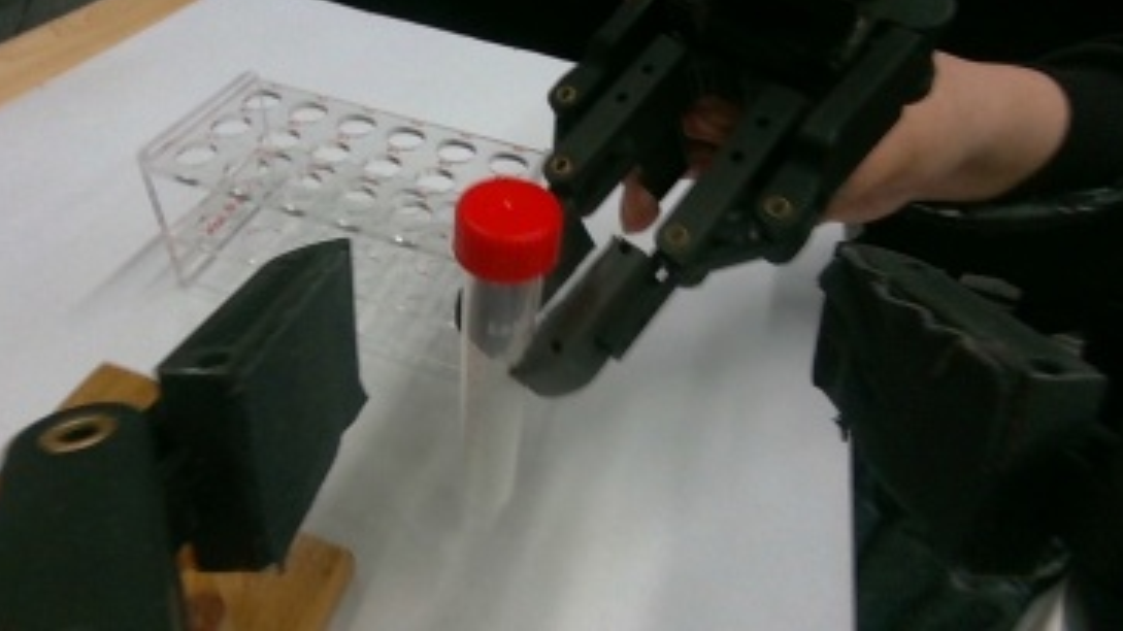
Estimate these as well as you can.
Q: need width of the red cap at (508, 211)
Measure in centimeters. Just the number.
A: 2.0
